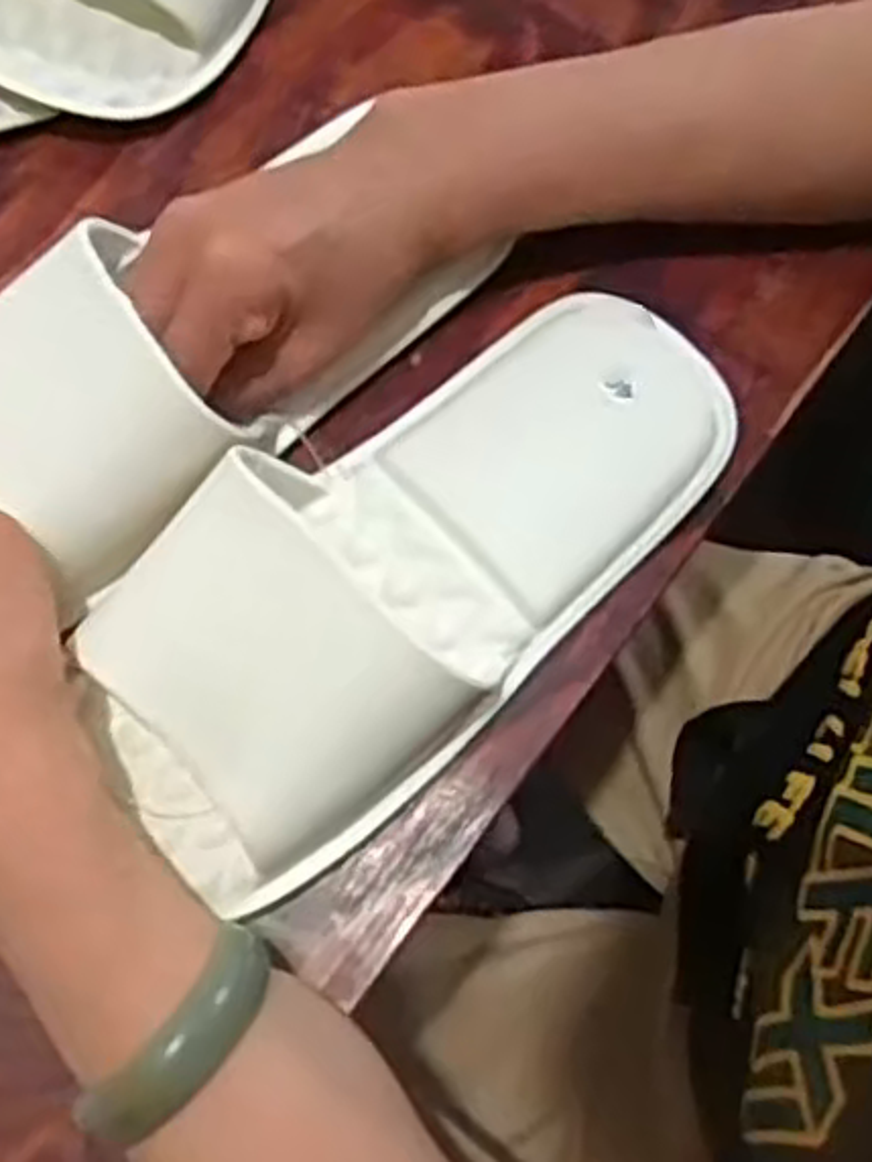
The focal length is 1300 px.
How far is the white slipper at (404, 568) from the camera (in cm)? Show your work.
Edges: (141, 819), (651, 309)
Real span parallel to the image plane ≈ 22.4 cm
Span in pixels = √((651 - 141)² + (819 - 309)²) = 721 px
Distance from the camera = focal length × real span / span in pixels = 1300 × 22.4 / 721 = 40.4 cm
